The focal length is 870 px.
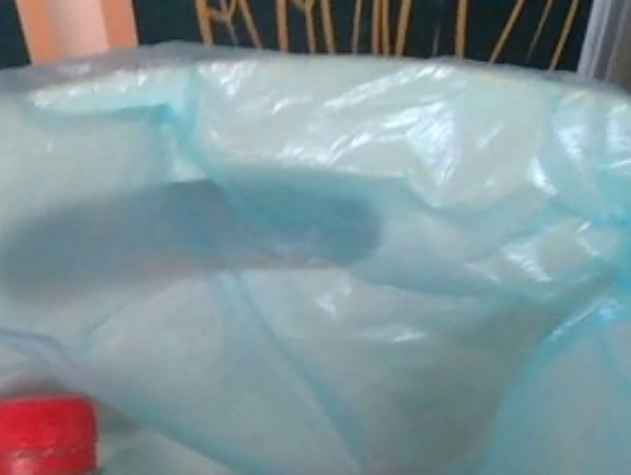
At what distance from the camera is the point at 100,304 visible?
19.5cm

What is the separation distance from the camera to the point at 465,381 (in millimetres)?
199

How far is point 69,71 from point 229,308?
0.214 feet

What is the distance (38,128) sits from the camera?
0.169 m

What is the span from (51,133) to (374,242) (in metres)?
0.070

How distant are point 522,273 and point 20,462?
11.6cm

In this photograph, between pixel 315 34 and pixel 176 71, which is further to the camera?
pixel 315 34

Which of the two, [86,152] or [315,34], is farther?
[315,34]

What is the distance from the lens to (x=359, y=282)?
7.65 inches

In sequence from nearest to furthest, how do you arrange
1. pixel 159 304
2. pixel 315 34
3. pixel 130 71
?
pixel 130 71 → pixel 159 304 → pixel 315 34

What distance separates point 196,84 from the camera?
0.575 ft

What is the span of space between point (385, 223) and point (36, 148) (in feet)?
0.239

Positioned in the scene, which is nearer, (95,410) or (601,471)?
(601,471)

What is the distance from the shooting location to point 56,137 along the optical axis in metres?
0.171

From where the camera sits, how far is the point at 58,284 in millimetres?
187

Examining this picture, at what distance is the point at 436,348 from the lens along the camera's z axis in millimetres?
197

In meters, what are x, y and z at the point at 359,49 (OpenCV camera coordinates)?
(0.018, -0.081, 0.391)

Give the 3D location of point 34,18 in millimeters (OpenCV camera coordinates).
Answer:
(-106, -83, 324)

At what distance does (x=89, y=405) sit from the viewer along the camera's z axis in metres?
0.198

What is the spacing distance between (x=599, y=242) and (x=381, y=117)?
4.6 cm

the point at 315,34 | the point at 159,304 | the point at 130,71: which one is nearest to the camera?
the point at 130,71

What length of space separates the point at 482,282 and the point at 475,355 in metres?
0.019

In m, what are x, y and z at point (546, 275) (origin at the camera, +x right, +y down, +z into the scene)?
(0.044, 0.008, 0.177)
